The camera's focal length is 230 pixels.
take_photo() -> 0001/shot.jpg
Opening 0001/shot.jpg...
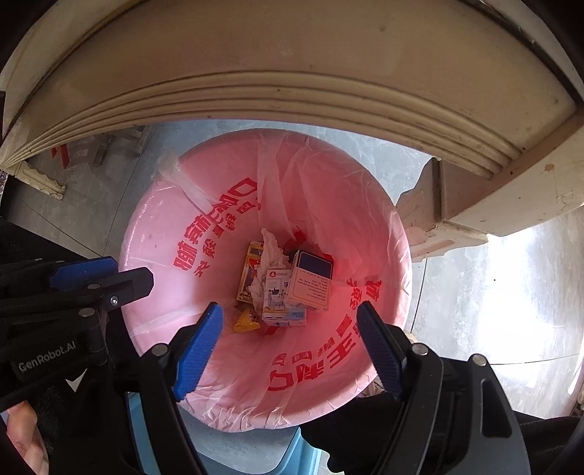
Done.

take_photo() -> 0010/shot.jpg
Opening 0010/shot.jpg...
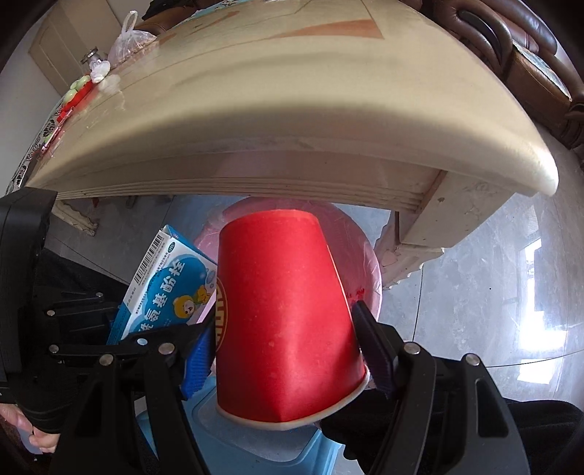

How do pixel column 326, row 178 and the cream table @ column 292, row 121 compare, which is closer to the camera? The cream table @ column 292, row 121.
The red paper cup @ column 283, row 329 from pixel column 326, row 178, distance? 0.120 meters.
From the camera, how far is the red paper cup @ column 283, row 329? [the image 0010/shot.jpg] 0.078 meters.
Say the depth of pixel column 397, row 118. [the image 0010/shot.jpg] 0.080 meters.
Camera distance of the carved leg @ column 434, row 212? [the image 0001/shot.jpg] 0.149 meters.
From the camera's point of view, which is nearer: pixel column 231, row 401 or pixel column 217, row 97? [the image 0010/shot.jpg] Pixel column 231, row 401.
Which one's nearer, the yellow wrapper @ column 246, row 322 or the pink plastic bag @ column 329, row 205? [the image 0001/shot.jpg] The pink plastic bag.
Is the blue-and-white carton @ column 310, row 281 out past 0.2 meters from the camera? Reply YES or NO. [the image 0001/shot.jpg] YES.
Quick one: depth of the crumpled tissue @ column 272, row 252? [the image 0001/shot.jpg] 0.366 meters.
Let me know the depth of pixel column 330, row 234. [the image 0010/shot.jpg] 0.311 meters.
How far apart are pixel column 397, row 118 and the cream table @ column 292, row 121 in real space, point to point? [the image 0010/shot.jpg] 0.049 meters.
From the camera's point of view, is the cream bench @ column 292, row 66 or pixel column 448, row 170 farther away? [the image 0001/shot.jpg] Pixel column 448, row 170.
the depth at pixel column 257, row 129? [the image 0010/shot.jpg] 0.102 meters.
